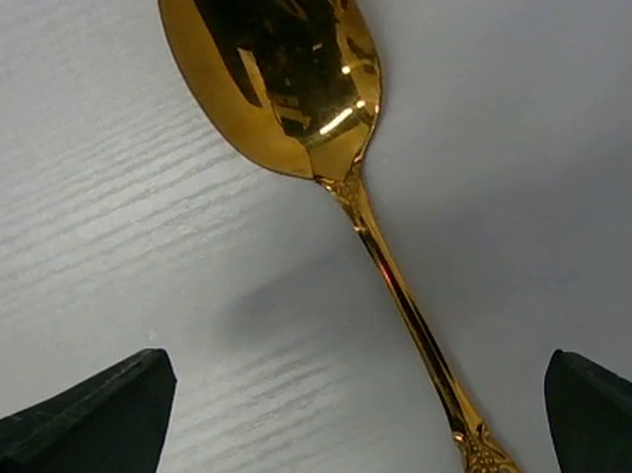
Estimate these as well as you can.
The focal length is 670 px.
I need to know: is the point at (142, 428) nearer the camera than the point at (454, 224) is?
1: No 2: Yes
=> 2: Yes
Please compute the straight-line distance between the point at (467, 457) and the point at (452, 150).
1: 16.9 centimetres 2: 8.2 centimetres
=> 2: 8.2 centimetres
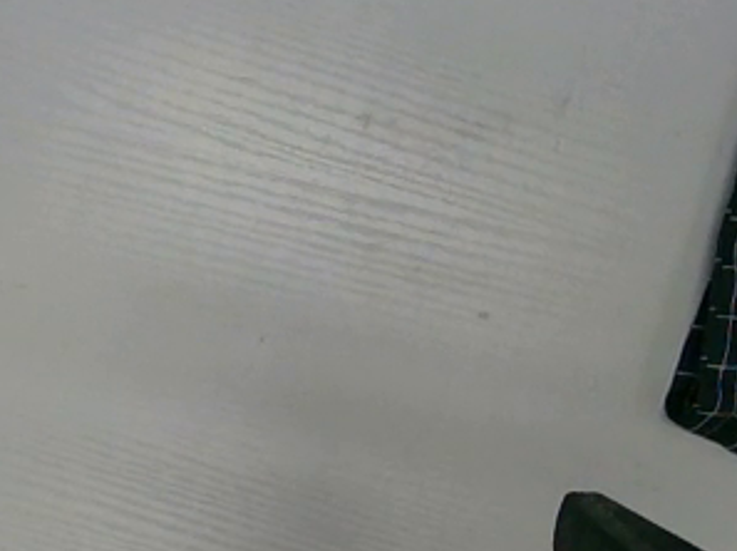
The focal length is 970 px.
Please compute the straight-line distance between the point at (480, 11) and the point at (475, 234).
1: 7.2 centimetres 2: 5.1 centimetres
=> 1: 7.2 centimetres
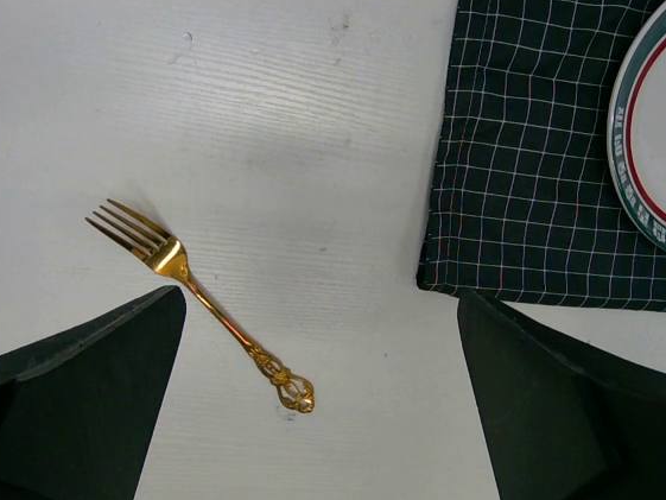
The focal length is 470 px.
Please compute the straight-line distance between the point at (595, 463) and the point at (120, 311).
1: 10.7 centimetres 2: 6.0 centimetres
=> 1: 10.7 centimetres
